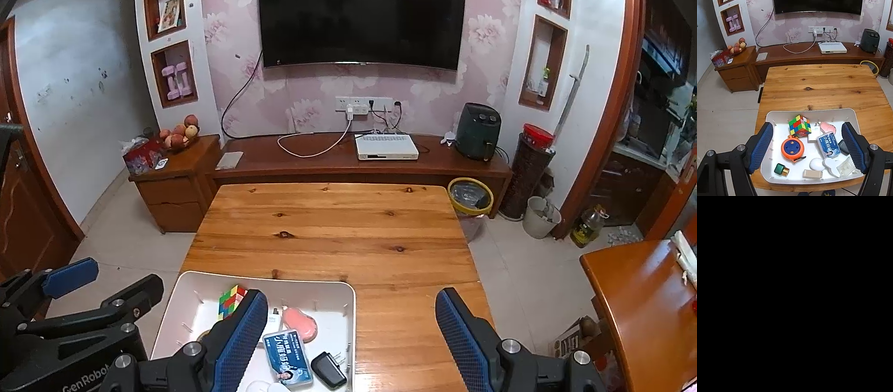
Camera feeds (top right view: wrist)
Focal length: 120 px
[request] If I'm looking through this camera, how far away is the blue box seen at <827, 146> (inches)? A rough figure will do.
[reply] Approximately 13 inches
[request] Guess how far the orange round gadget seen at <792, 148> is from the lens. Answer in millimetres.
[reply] Approximately 347 millimetres
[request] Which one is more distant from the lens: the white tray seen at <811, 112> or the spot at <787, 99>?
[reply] The spot at <787, 99>
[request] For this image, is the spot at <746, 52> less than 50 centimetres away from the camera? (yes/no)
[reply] No
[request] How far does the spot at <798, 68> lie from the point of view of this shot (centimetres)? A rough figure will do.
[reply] Approximately 66 centimetres
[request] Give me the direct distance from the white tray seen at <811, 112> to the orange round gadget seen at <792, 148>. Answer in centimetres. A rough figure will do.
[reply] Approximately 14 centimetres
